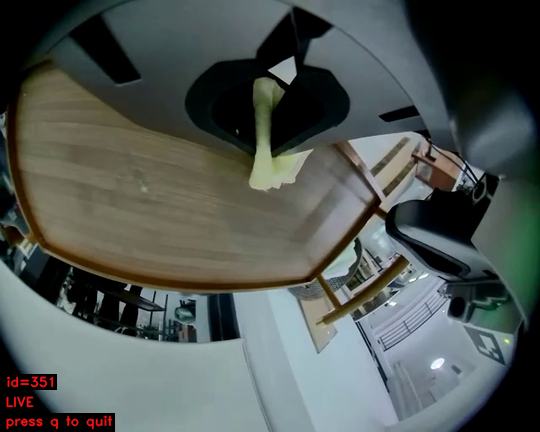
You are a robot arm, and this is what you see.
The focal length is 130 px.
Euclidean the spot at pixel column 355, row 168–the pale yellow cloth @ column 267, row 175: 14.5cm
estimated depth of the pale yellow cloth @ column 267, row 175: 10.7cm
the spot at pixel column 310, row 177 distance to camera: 14.5cm
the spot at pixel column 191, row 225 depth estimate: 13.3cm
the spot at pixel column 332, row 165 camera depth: 14.3cm
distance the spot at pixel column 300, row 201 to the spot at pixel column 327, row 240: 13.5cm
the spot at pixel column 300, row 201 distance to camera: 16.3cm
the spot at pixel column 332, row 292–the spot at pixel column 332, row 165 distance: 30.4cm
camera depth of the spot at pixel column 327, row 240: 24.4cm
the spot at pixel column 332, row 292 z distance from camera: 27.8cm
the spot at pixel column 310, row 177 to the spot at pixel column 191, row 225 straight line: 15.0cm
